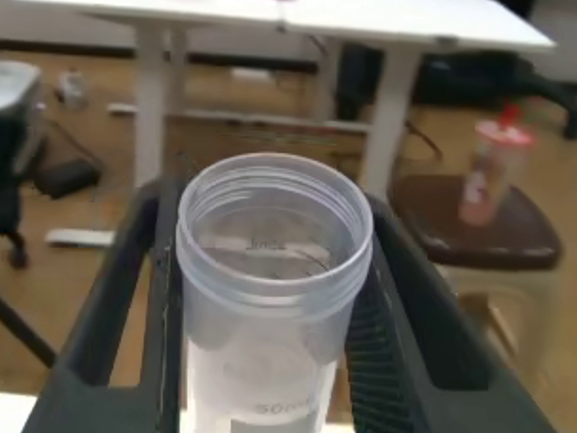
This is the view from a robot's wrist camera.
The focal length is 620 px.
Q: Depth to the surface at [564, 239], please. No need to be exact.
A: Roughly 2.1 meters.
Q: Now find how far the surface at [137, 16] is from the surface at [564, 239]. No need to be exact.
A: Roughly 1.5 meters.
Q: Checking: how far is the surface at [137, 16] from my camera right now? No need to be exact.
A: Roughly 1.4 meters.
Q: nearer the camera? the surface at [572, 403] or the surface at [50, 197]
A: The surface at [572, 403].
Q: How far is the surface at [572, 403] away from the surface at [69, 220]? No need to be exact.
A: Roughly 1.4 meters.
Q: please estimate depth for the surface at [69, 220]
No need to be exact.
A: Roughly 1.8 meters.
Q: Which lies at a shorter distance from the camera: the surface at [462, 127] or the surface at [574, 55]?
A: The surface at [462, 127].
